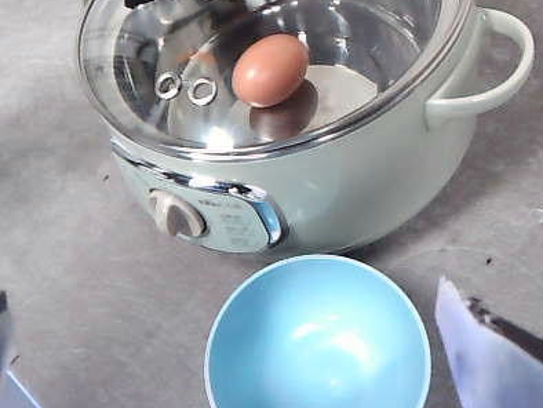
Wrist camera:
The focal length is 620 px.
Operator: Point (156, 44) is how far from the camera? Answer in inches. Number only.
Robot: 17
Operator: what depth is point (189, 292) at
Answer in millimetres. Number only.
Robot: 436
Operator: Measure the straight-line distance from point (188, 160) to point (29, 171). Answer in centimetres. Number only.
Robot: 27
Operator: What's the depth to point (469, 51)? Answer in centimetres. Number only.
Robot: 34
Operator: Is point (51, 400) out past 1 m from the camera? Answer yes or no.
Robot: No
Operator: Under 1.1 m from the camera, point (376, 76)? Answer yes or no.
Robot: Yes
